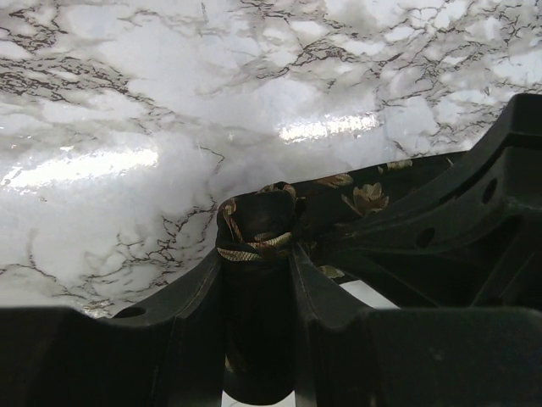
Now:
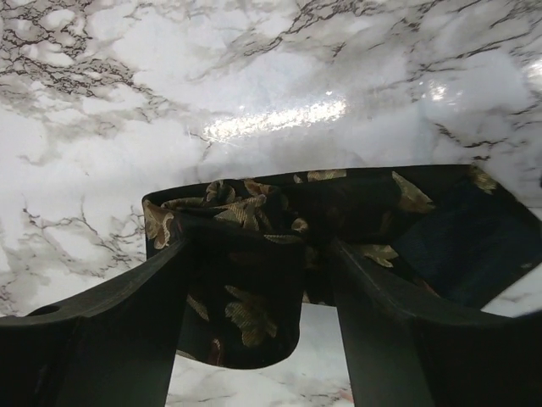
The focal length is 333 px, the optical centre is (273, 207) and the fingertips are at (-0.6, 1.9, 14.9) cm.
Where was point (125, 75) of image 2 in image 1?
[117, 81]
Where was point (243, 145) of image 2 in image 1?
[257, 158]
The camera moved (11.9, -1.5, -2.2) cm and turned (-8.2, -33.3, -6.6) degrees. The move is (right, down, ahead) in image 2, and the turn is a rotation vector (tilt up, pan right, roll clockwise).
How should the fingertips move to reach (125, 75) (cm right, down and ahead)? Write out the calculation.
In image 1: (117, 81)
Lens distortion: small
Corrected for the turn = (117, 81) rotated by (8.2, 33.3, 6.6) degrees = (336, 29)
Parallax in x = 336 - 125 = 211 px
Pixels from centre = 336 - 273 = 63 px
Depth = (focal length * move right - pixels from centre * move ahead) / parallax = (333 * 11.9 - 63 * (-2.2)) / 211 = (3962.7 - (-138.6)) / 211 = 4101.3 / 211 = 19.4 cm
Right of the camera = (x - centre x) * depth / focal length = (125 - 273) * 19.4 / 333 = -8.6 cm
Down from the camera = (y - centre y) * depth / focal length = (75 - 207) * 19.4 / 333 = -7.7 cm
From the fingertips = (right, down, depth) - fingertips = (-8.6, -7.7, 19.4) - (-0.6, 1.9, 14.9) = (-8.0, -9.6, 4.5) cm
Would the fingertips close on that exact spot? no
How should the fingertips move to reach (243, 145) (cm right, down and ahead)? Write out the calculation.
In image 1: (257, 158)
Lens distortion: small
Corrected for the turn = (257, 158) rotated by (8.2, 33.3, 6.6) degrees = (484, 105)
Parallax in x = 484 - 243 = 241 px
Pixels from centre = 484 - 273 = 211 px
Depth = (focal length * move right - pixels from centre * move ahead) / parallax = (333 * 11.9 - 211 * (-2.2)) / 241 = (3962.7 - (-464.2)) / 241 = 4426.9 / 241 = 18.4 cm
Right of the camera = (x - centre x) * depth / focal length = (243 - 273) * 18.4 / 333 = -1.7 cm
Down from the camera = (y - centre y) * depth / focal length = (145 - 207) * 18.4 / 333 = -3.4 cm
From the fingertips = (right, down, depth) - fingertips = (-1.7, -3.4, 18.4) - (-0.6, 1.9, 14.9) = (-1.1, -5.3, 3.5) cm
Would the fingertips close on that exact spot? no
